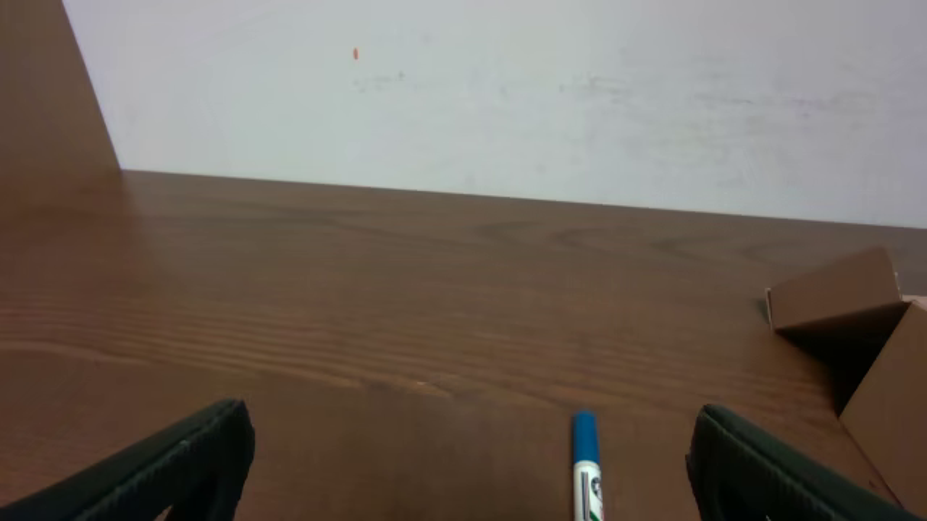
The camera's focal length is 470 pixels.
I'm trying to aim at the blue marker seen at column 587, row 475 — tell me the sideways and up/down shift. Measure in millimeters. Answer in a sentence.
In the wrist camera view, aligning the jaws with the blue marker seen at column 587, row 475 takes a move of 67 millimeters right and 147 millimeters down.

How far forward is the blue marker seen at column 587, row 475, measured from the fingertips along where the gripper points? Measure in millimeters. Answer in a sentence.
Measured along the approach axis, the fingertips are short of the blue marker seen at column 587, row 475 by 109 millimeters.

